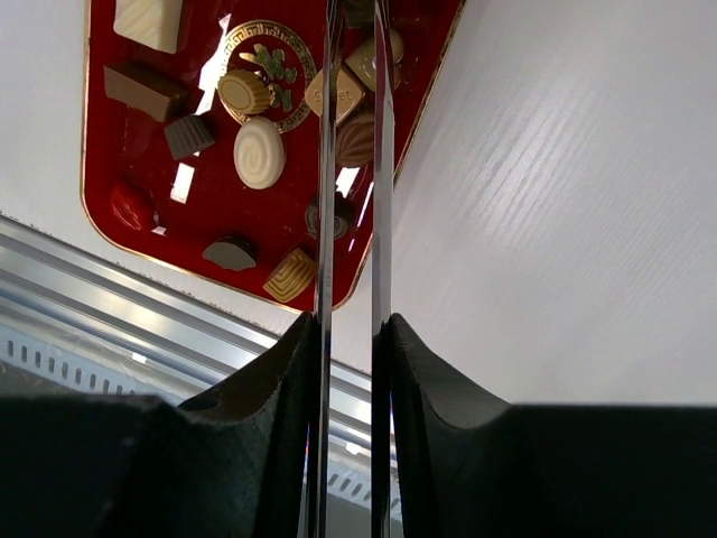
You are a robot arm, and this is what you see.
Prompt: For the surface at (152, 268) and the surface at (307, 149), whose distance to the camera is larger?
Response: The surface at (152, 268).

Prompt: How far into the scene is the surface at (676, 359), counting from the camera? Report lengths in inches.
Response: I'd say 10.7 in.

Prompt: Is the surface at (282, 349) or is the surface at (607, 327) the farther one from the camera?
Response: The surface at (607, 327) is further.

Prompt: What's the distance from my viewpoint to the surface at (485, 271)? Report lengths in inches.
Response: Depth: 10.3 in.

